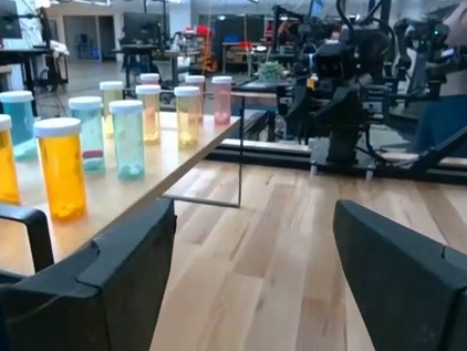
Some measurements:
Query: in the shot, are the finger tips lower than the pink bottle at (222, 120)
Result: yes
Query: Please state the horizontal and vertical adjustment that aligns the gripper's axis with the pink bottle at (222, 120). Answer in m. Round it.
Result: left 0.02 m, then down 0.07 m
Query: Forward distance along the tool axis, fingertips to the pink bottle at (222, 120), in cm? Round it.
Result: about 39 cm
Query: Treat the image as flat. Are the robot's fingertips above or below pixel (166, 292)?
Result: above
